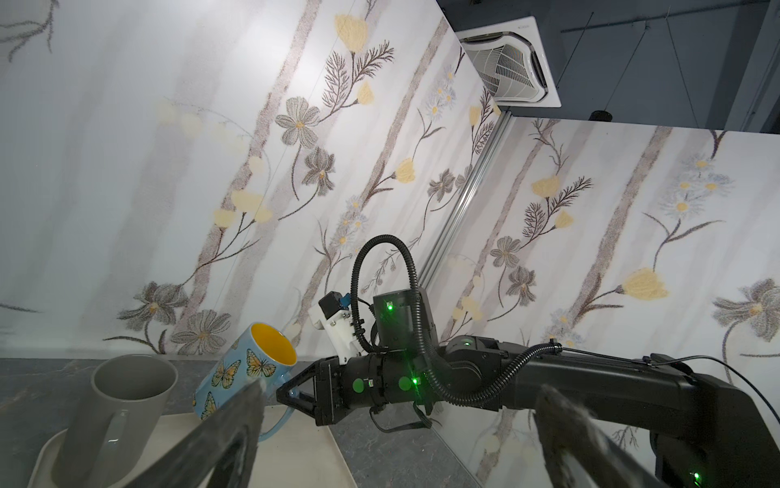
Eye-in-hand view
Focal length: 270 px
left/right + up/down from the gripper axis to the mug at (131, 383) 0.339 m to the left and 0.219 m down.
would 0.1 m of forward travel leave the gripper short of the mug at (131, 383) Yep.
